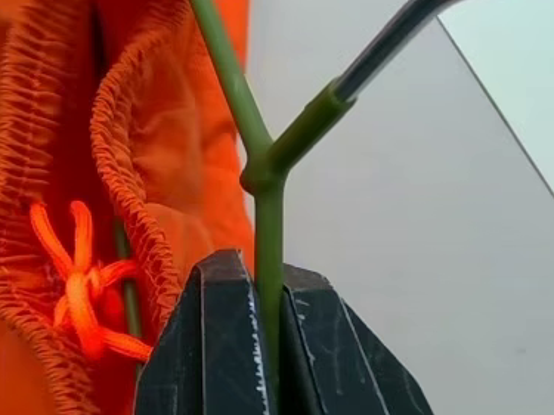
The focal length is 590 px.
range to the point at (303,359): 0.068 meters
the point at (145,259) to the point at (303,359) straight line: 0.053 meters
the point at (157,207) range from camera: 0.125 meters
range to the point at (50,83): 0.123 meters
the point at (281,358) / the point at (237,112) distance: 0.039 meters
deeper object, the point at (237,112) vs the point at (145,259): the point at (145,259)
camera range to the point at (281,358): 0.074 meters
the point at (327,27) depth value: 0.330 meters
